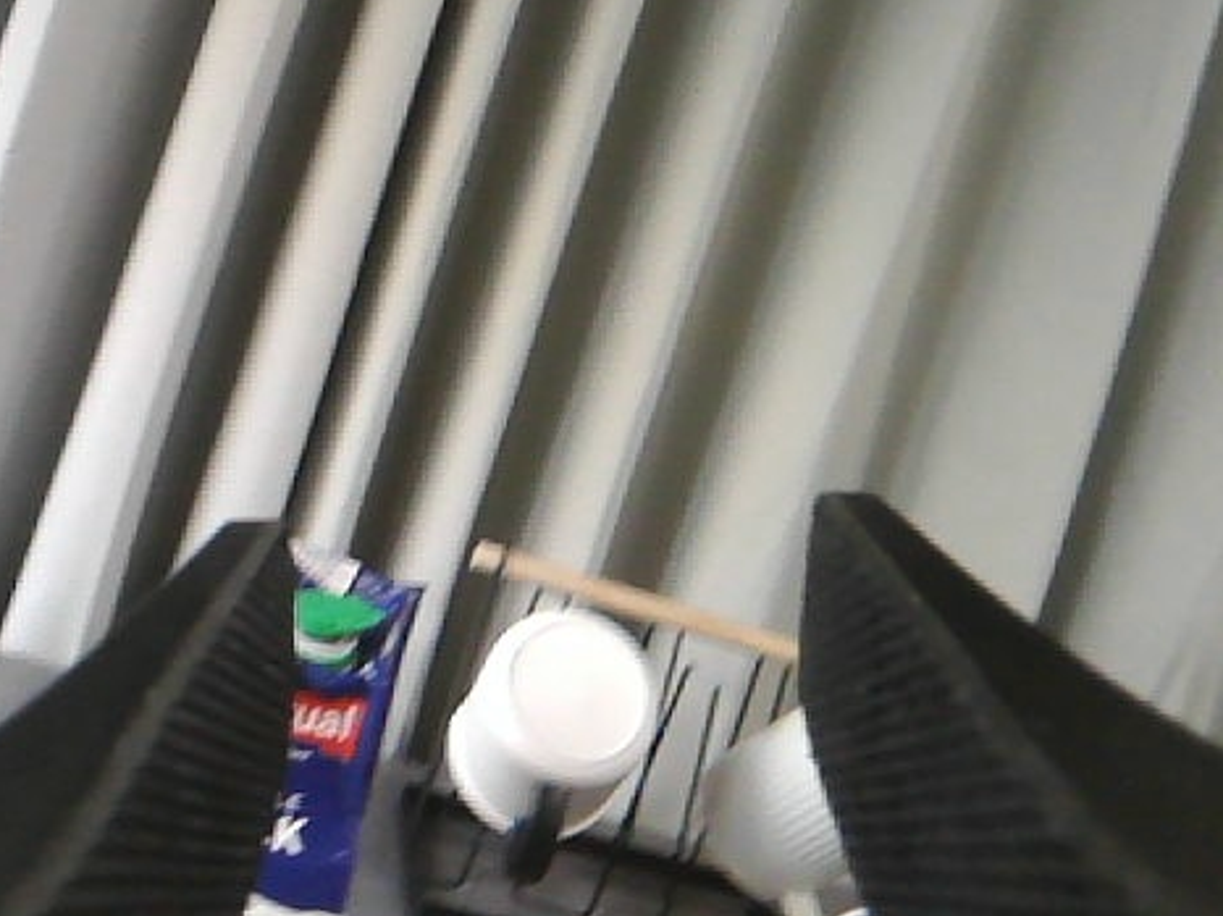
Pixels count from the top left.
To grasp the cup at (552, 728), what opening width is needed in millimetres? 85
How long is the cup at (552, 728) in millimetres? 123
what is distance of the cup at (552, 728) to the camera
Measure in millimetres. 608
